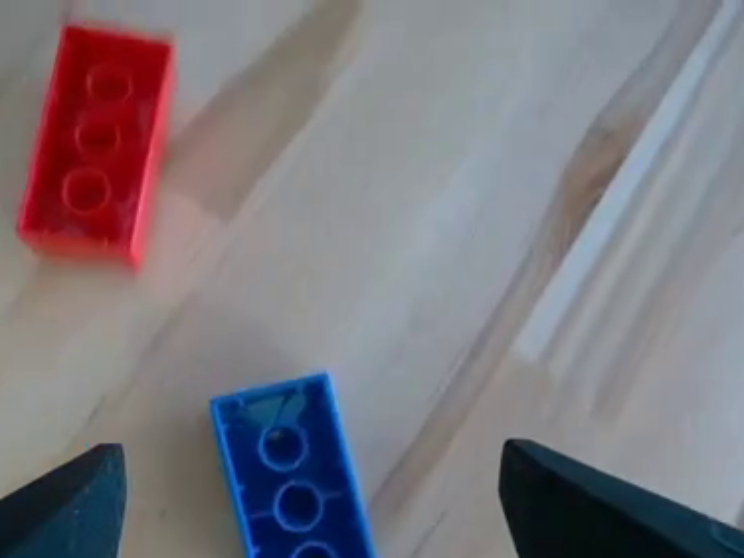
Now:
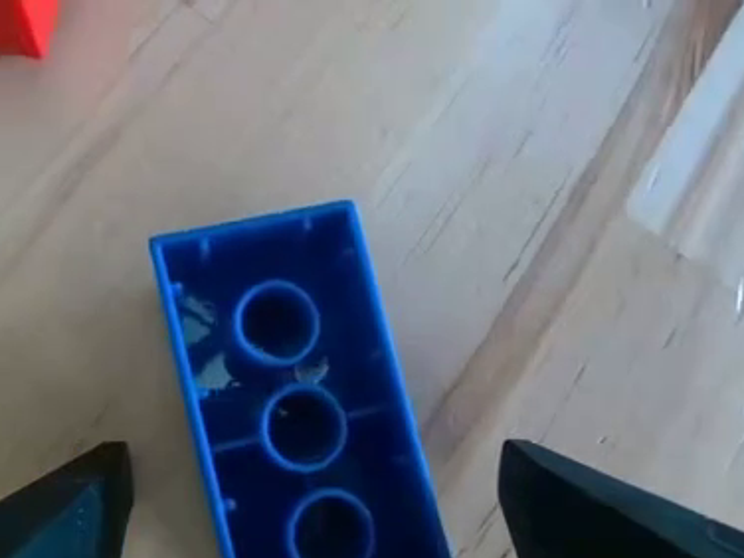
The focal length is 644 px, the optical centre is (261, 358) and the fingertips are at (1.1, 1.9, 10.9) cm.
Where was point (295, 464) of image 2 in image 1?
[293, 527]
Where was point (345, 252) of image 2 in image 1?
[322, 404]
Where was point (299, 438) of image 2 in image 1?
[296, 512]
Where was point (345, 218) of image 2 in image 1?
[322, 385]
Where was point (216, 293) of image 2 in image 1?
[248, 430]
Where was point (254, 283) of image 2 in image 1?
[269, 424]
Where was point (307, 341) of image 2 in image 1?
[299, 457]
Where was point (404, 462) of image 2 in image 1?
[355, 525]
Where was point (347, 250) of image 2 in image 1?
[323, 403]
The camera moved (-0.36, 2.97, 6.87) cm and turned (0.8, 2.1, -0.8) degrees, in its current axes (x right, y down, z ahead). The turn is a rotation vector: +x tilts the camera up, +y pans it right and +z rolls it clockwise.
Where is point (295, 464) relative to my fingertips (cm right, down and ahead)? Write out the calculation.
Match in image 1: (293, 527)
Lens distortion: small
With the camera's turn undone = (293, 527) rotated by (-0.8, -2.1, 0.8) degrees = (267, 537)
Shift in y = 537 − 464 = 73 px
Pixels from centre = 537 − 358 = 179 px
Depth = (focal length × move down − pixels from centre × move ahead) / shift = (644 × 2.97 − 179 × 6.87) / 73 = (1912.68 − 1229.73) / 73 = 682.95 / 73 = 9.4 cm
Right of the camera = (x − centre x) × depth / focal length = (295 − 261) × 9.4 / 644 = 0.5 cm
Down from the camera = (y − centre y) × depth / focal length = (464 − 358) × 9.4 / 644 = 1.5 cm
From the fingertips = (right, down, depth) − fingertips = (0.5, 1.5, 9.4) − (1.1, 1.9, 10.9) = (-0.6, -0.4, -1.5) cm
Between the fingers? yes
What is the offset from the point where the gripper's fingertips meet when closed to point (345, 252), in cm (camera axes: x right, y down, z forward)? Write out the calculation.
Match in image 1: (322, 404)
Lens distortion: small
With the camera's turn undone = (322, 404) rotated by (-0.8, -2.1, 0.8) degrees = (298, 414)
Shift in y = 414 − 252 = 162 px
Pixels from centre = 414 − 358 = 56 px
Depth = (focal length × move down − pixels from centre × move ahead) / shift = (644 × 2.97 − 56 × 6.87) / 162 = (1912.68 − 384.72) / 162 = 1527.96 / 162 = 9.4 cm
Right of the camera = (x − centre x) × depth / focal length = (345 − 261) × 9.4 / 644 = 1.2 cm
Down from the camera = (y − centre y) × depth / focal length = (252 − 358) × 9.4 / 644 = -1.5 cm
From the fingertips = (right, down, depth) − fingertips = (1.2, -1.5, 9.4) − (1.1, 1.9, 10.9) = (0.1, -3.4, -1.5) cm
Between the fingers? no
